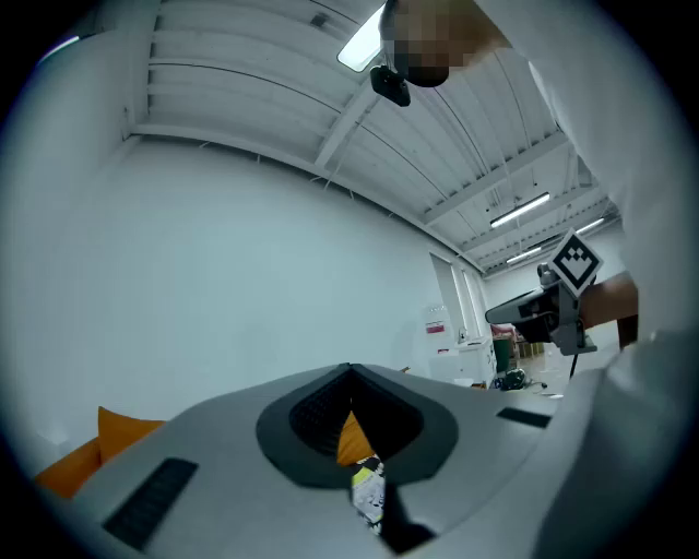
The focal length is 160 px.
What is the distance between the camera and the spot at pixel [271, 145] (m)? Tell me briefly.
Looks like 1.20 meters.
From this vantage point, how far off is the spot at pixel [307, 232] (m)? Answer in a sentence.
I'd say 1.40 meters.
If I'm looking through this camera, how far away is the spot at pixel [384, 200] (m)? Tell me briefly.
Around 2.08 meters.
